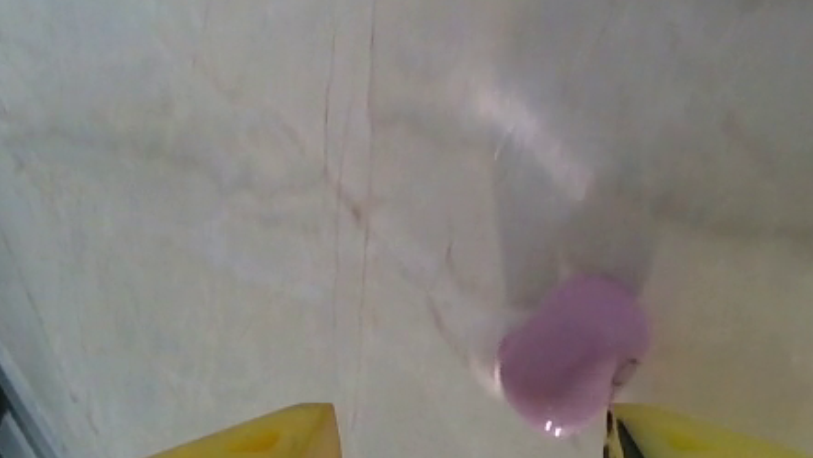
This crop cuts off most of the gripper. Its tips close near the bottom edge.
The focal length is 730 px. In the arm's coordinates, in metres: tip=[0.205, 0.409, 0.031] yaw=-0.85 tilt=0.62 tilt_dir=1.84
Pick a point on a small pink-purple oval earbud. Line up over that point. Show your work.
Small pink-purple oval earbud: at (563, 361)
Spot straight below the gripper: (526, 392)
Error right in the image ≈ 0.005 m
Error up in the image ≈ 0.006 m
Image right, in the arm's axes = (cos(yaw), sin(yaw)) = (cos(-0.85), sin(-0.85)) = (0.660, -0.751)
Image up, in the arm's axes = (-sin(yaw), cos(yaw)) = (0.751, 0.660)
Move = error right · image right + error up · image up = 0.005 · (0.660, -0.751) + 0.006 · (0.751, 0.660) = (0.008, 0.000) m
Goal = tip + move = (0.205, 0.409) + (0.008, 0.000) = (0.213, 0.409) m
Distance to move = √(0.008² + 0.000²) = 0.008 m
Lined up before the move (within 0.02 m)? 0.008 < 0.02, so yes
